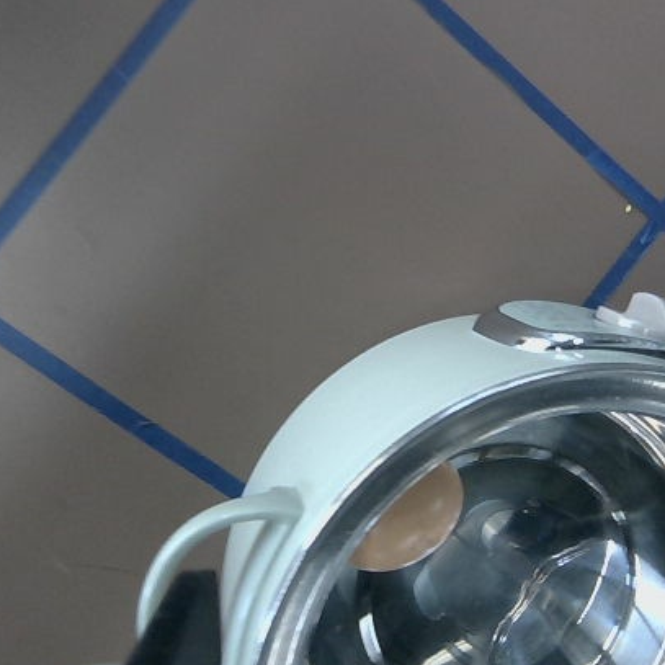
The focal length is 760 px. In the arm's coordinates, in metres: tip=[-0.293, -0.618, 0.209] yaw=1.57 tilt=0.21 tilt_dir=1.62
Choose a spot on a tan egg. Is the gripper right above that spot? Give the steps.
Tan egg: pixel (415, 525)
Spot straight below the gripper: (370, 472)
Offset right in the picture ≈ 0.030 m
Offset up in the picture ≈ -0.043 m
Picture right, in the arm's axes = (cos(yaw), sin(yaw)) = (cos(1.57), sin(1.57)) = (0.001, 1.000)
Picture up, in the arm's axes = (-sin(yaw), cos(yaw)) = (-1.000, 0.001)
Move = offset right × picture right + offset up × picture up = 0.030 × (0.001, 1.000) + (-0.043) × (-1.000, 0.001) = (0.043, 0.030) m
New position = tip + move = (-0.293, -0.618) + (0.043, 0.030) = (-0.250, -0.588) m
Length of the move = √(0.043² + 0.030²) = 0.052 m
Lined up (within 0.02 m)? 0.052 ≥ 0.02, so no
